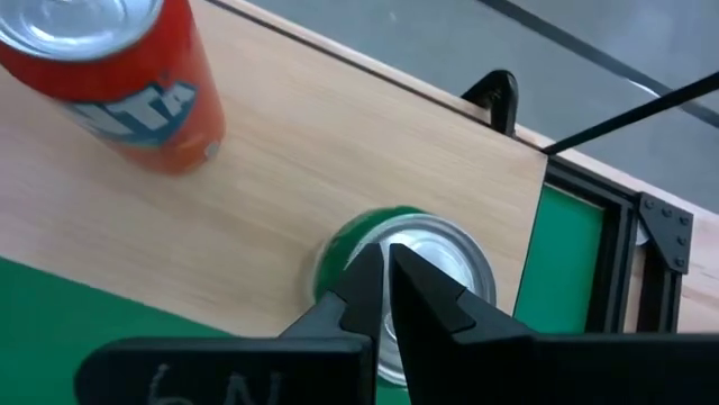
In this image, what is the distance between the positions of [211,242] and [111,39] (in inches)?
5.30

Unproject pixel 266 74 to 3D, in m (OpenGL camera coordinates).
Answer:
(-0.062, 0.086, -0.250)

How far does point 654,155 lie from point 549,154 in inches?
62.98

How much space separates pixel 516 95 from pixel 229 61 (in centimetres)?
22.5

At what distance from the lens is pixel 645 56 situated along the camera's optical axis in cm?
154.8

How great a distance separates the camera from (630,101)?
1.481 meters

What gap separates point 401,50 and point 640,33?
1.134m

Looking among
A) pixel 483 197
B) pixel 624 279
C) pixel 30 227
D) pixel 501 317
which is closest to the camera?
pixel 501 317

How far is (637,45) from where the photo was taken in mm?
1551

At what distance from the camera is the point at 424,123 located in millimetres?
269

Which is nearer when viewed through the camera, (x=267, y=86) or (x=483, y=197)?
(x=267, y=86)

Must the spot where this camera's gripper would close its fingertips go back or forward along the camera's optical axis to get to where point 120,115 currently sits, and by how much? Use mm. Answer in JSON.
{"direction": "forward", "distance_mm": 26}

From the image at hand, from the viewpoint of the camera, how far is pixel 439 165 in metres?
0.266

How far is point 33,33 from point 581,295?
0.391 meters

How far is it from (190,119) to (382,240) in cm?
11.0

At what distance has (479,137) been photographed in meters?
0.277

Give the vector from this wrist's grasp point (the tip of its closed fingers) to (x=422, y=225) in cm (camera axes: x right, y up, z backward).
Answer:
(1.2, 1.0, -1.6)

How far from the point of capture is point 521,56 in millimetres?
1394

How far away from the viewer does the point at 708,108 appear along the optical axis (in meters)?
1.587

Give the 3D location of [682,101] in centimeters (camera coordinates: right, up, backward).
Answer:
(17.5, 5.3, -19.4)

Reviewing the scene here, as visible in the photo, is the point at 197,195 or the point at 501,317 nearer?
the point at 501,317

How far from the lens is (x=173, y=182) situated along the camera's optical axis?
22.5cm

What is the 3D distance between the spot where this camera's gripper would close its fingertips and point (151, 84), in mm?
104

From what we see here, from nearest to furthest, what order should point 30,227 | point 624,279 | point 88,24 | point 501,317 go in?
point 501,317
point 88,24
point 30,227
point 624,279

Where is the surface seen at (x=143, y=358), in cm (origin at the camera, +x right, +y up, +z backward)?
(-2.1, -1.6, -3.6)

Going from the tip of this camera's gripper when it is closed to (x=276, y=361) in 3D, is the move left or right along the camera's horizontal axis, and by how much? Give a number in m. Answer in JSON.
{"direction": "left", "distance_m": 0.018}

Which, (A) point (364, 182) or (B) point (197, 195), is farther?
(A) point (364, 182)
